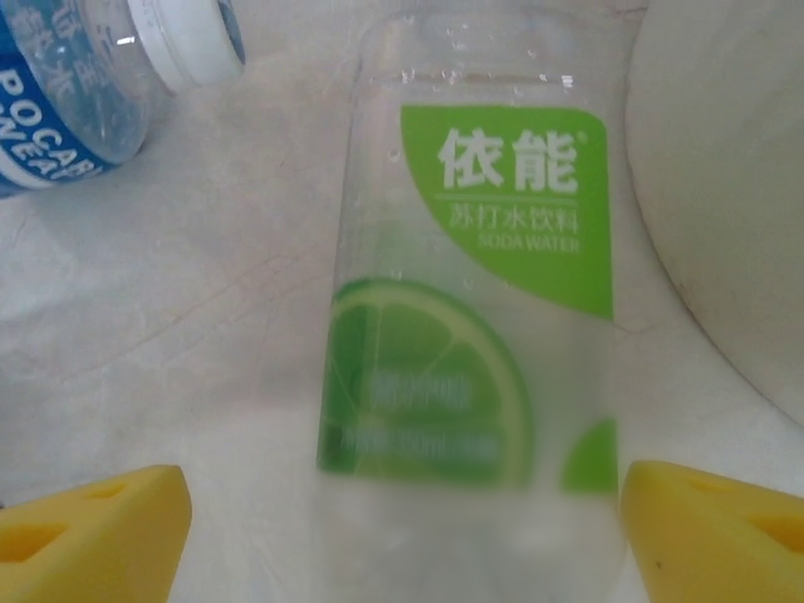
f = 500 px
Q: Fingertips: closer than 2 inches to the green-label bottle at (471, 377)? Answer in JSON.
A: {"estimate": true}
